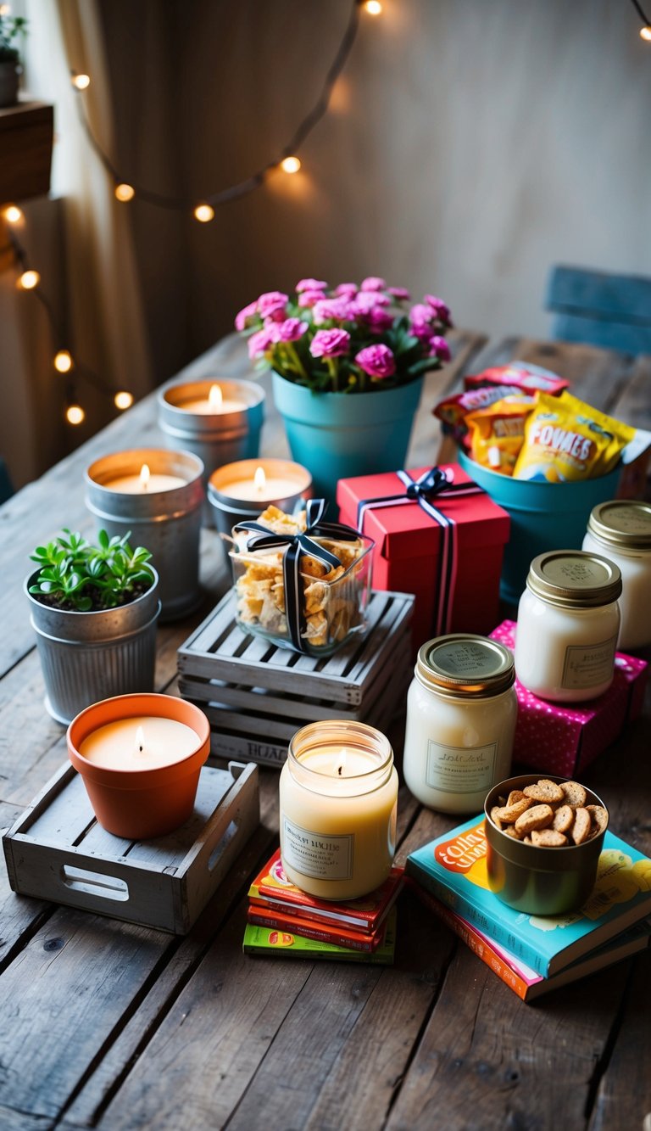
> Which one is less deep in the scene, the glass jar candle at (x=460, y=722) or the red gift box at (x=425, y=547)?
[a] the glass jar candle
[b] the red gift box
a
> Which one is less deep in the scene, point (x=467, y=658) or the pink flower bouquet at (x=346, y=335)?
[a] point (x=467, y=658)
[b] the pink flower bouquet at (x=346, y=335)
a
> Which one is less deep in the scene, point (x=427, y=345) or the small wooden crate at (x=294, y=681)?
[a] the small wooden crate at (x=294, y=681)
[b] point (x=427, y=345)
a
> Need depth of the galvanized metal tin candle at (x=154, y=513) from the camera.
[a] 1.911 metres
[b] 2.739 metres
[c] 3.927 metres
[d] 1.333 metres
d
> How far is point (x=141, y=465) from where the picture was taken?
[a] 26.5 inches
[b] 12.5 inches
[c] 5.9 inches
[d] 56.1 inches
d
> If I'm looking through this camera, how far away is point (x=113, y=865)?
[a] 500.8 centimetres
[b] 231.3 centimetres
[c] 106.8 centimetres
c
